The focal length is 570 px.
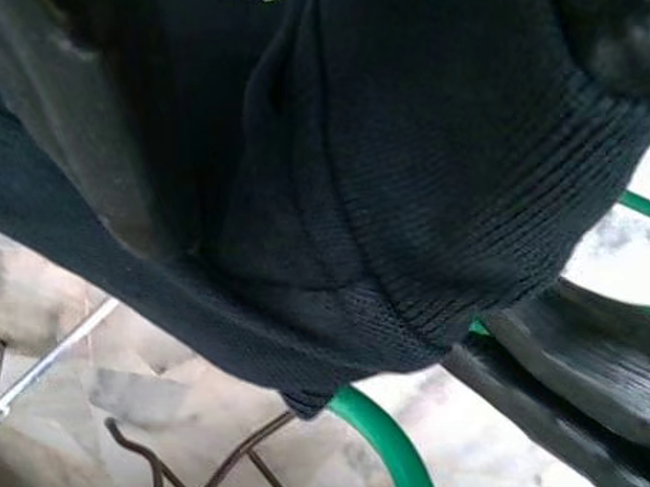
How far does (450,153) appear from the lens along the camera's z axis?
7.2cm

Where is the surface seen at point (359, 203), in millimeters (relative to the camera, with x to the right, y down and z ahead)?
(5, -5, 79)

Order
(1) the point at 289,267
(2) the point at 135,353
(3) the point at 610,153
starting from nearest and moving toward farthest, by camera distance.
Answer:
(3) the point at 610,153
(1) the point at 289,267
(2) the point at 135,353

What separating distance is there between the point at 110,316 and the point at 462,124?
112.2 centimetres

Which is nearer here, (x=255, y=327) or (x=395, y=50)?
(x=395, y=50)

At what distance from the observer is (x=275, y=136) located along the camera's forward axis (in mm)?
87

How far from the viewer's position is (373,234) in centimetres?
8.0

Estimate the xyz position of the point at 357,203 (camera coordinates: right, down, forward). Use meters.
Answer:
(0.004, -0.005, 0.080)

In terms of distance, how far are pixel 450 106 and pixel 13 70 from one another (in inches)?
1.97

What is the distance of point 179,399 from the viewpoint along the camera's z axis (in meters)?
1.18

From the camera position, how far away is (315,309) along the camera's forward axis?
89 millimetres

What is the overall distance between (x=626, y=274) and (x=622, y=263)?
24 millimetres

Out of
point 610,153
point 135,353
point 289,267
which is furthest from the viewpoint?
point 135,353

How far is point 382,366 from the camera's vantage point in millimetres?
94

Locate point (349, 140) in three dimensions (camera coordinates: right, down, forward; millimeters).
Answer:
(3, -14, 79)

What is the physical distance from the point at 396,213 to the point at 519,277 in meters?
0.02

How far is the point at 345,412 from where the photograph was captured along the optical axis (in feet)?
0.41

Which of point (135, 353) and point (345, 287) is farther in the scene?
point (135, 353)

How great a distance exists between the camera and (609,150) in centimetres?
6.6

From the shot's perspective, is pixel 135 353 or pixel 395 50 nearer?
pixel 395 50

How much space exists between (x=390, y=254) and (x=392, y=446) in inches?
2.09

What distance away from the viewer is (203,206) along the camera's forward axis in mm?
95

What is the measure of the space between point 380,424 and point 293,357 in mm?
32
